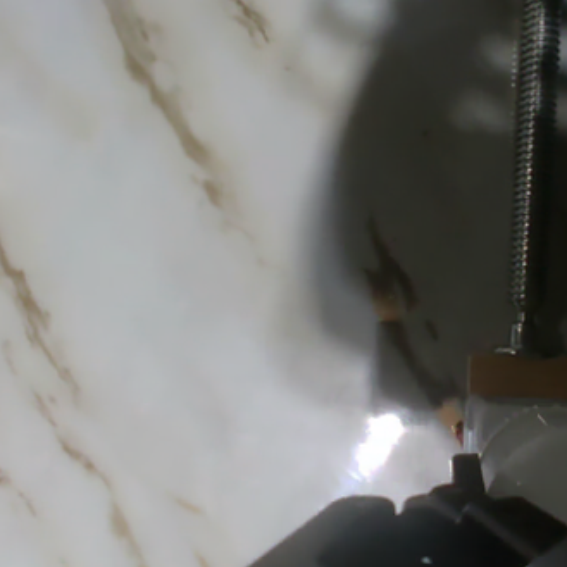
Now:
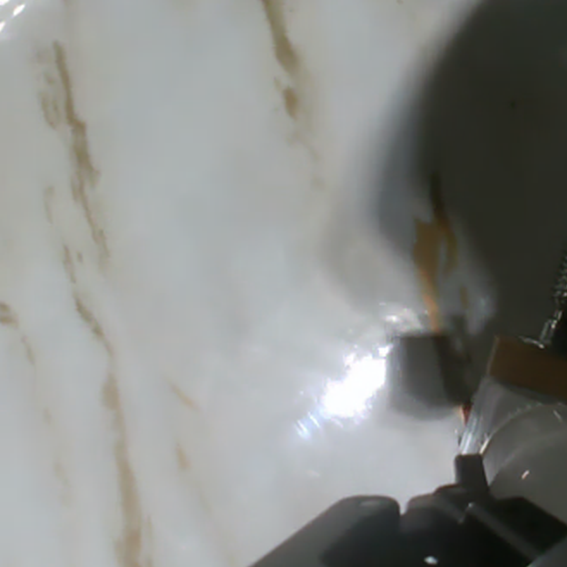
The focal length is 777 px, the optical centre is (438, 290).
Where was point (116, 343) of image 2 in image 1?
[110, 472]
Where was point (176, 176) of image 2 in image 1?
[123, 295]
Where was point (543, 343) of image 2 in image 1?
[514, 349]
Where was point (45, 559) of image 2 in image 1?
out of view
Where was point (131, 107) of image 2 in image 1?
[63, 242]
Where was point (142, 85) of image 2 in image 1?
[67, 218]
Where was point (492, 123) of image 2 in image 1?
[409, 157]
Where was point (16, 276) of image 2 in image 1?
out of view
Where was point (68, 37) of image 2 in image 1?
out of view
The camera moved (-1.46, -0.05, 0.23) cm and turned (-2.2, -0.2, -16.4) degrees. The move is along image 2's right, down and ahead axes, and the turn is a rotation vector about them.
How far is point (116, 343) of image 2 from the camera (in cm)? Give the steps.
Same point in image 1: (110, 472)
Lens distortion: small
Corrected for the turn = (110, 472) rotated by (2.2, 0.2, 16.4) degrees = (82, 342)
Disparity in x = 82 - 116 = -34 px
Pixels from centre = 82 - 438 = -356 px
Depth = (focal length · move right - pixels from centre · move ahead) / disparity = (777 · (-1.46) - (-356) · 0.23) / (-34) = (-1134.42 - (-81.88)) / (-34) = -1052.54 / (-34) = 31.0 cm
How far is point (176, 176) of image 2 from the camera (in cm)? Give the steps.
Same point in image 1: (123, 295)
Lens distortion: small
Corrected for the turn = (123, 295) rotated by (2.2, 0.2, 16.4) degrees = (141, 177)
Disparity in x = 141 - 176 = -35 px
Pixels from centre = 141 - 438 = -297 px
Depth = (focal length · move right - pixels from centre · move ahead) / disparity = (777 · (-1.46) - (-297) · 0.23) / (-35) = (-1134.42 - (-68.31)) / (-35) = -1066.11 / (-35) = 30.5 cm
